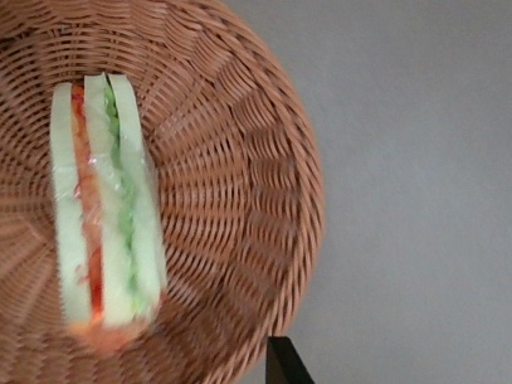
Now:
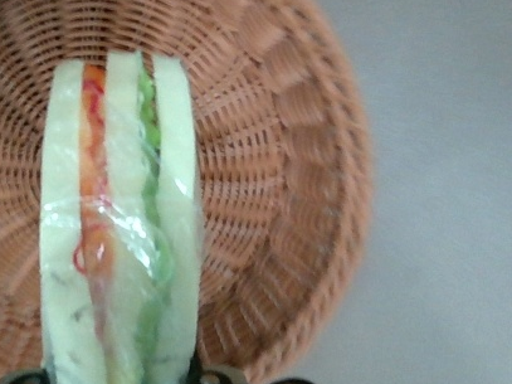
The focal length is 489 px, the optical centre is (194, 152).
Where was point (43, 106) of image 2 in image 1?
[32, 145]
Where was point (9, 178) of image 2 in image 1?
[9, 214]
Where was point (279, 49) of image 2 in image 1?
[229, 68]
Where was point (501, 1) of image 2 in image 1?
[397, 8]
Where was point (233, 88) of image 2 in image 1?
[195, 107]
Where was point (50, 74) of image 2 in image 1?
[36, 116]
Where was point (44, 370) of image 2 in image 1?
on the gripper
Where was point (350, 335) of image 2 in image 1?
[329, 309]
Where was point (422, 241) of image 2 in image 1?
[373, 214]
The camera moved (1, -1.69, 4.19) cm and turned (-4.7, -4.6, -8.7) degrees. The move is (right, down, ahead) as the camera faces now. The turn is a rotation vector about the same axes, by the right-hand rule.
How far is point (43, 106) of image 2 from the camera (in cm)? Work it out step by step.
In image 1: (32, 145)
Lens distortion: small
Corrected for the turn = (32, 145) rotated by (4.7, 4.6, 8.7) degrees = (79, 84)
Shift in x = 79 − 43 = 36 px
Pixels from centre = 79 − 194 = -115 px
Depth = (focal length × move right − pixels from centre × move ahead) ÷ shift = (489 × 1 − (-115) × 4.19) ÷ 36 = (489 − (-481.85)) ÷ 36 = 970.85 ÷ 36 = 27.0 cm
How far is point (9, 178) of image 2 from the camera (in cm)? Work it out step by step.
In image 1: (9, 214)
Lens distortion: small
Corrected for the turn = (9, 214) rotated by (4.7, 4.6, 8.7) degrees = (49, 148)
Shift in x = 49 − 9 = 40 px
Pixels from centre = 49 − 194 = -145 px
Depth = (focal length × move right − pixels from centre × move ahead) ÷ shift = (489 × 1 − (-145) × 4.19) ÷ 40 = (489 − (-607.55)) ÷ 40 = 1096.55 ÷ 40 = 27.4 cm
